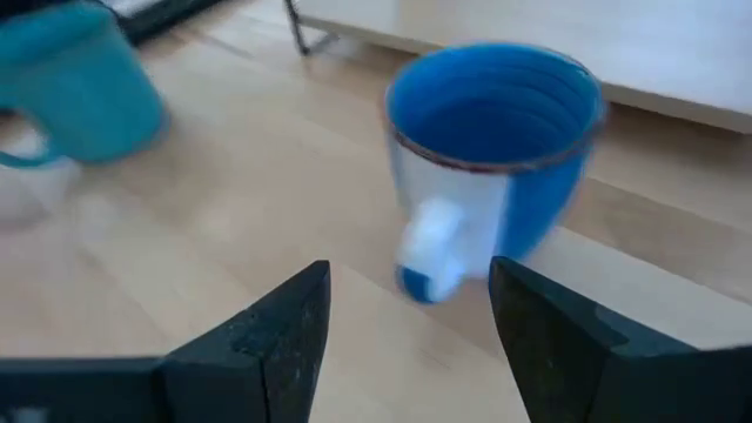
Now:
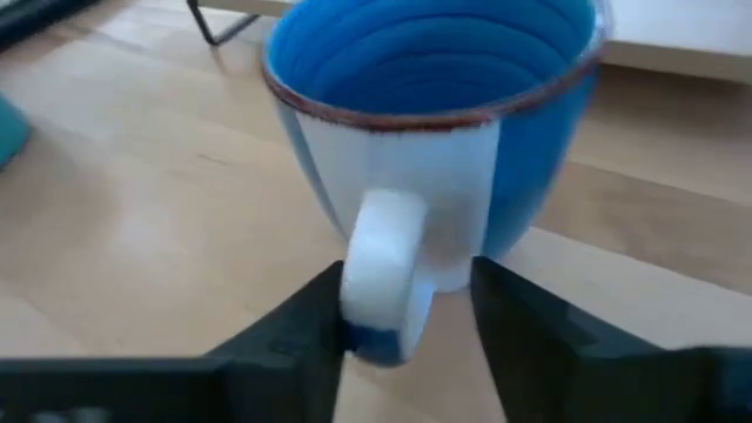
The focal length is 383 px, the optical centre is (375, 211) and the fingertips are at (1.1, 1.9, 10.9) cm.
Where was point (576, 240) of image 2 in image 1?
[587, 237]
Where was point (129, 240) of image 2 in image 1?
[240, 203]
